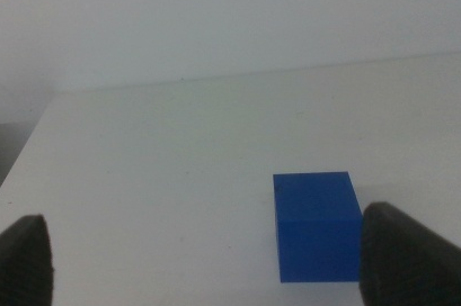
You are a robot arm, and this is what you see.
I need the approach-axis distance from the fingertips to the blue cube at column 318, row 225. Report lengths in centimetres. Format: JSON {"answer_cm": 15.8}
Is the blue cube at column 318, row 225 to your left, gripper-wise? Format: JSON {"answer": false}
